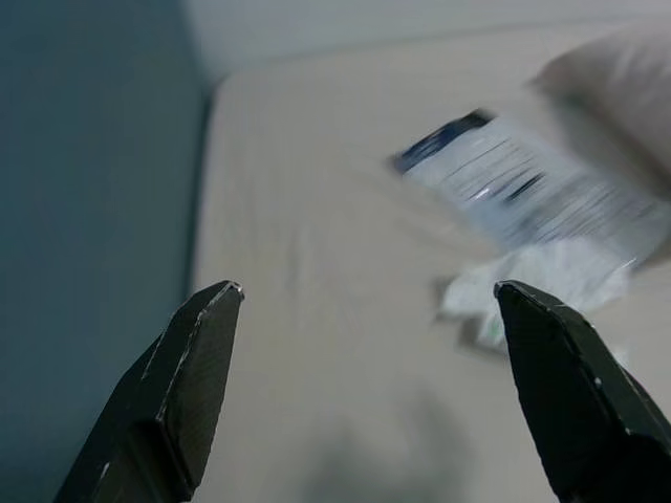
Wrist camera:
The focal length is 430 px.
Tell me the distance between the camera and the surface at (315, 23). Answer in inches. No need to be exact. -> Depth: 32 inches.
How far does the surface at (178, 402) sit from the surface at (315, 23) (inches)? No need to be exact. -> Looks like 34 inches.
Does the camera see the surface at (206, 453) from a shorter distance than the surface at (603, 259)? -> yes
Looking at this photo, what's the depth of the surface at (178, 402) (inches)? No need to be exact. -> Its depth is about 3 inches.
